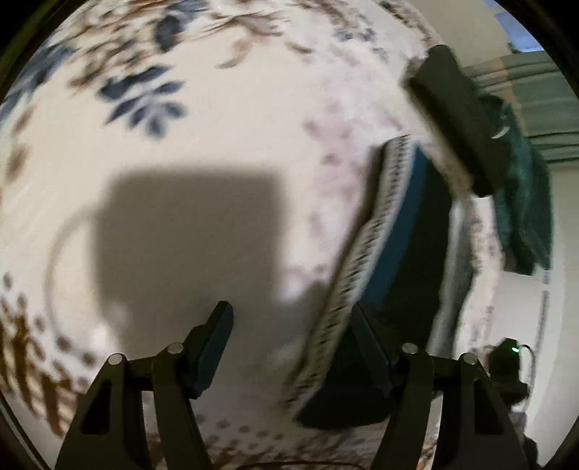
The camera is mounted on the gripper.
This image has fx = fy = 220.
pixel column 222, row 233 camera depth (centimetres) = 13.6
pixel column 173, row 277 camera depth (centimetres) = 11.9
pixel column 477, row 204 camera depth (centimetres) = 45.8
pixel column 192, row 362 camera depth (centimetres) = 6.7
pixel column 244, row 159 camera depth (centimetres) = 14.4
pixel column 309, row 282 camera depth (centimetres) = 16.6
